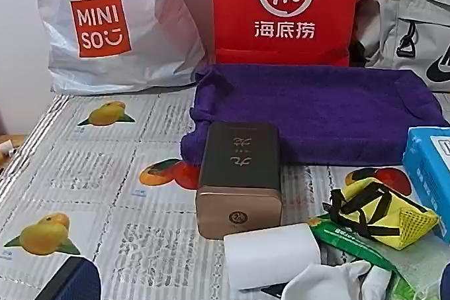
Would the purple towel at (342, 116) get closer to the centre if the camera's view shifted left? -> no
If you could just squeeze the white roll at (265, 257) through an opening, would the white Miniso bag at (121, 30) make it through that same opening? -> no
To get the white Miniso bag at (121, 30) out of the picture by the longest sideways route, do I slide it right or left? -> right
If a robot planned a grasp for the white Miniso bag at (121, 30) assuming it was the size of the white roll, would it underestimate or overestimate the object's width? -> underestimate
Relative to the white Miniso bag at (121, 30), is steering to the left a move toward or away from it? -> toward
